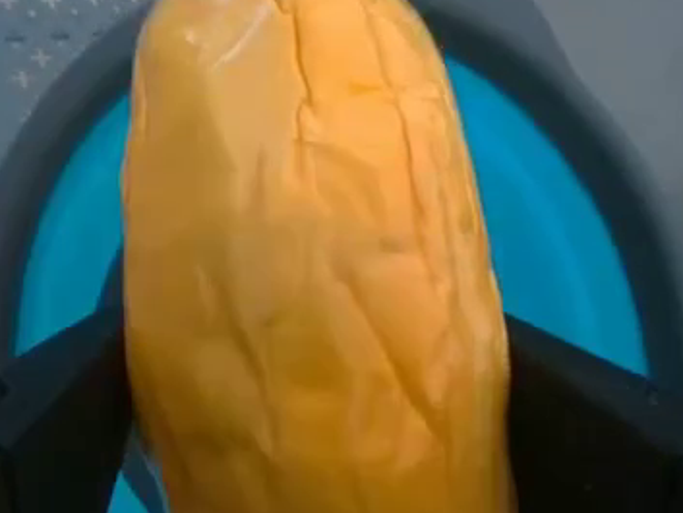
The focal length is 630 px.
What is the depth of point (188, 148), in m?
0.080
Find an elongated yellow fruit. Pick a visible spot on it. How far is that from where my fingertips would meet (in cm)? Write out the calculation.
Where the fingertips would meet: pixel (311, 323), depth ≈ 10.9 cm
Elongated yellow fruit: pixel (318, 353), depth ≈ 7.3 cm
Ahead = object depth − fingertip depth = 7.3 − 10.9 = -3.6 cm
Right of the fingertips ≈ -0.3 cm
Down from the fingertips ≈ -0.3 cm
Straight-line distance = √(ahead² + right² + down²) = √((-3.6)² + (-0.3)² + (-0.3)²) = 3.6 cm
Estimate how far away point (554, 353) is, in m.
0.082
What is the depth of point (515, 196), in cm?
20.8
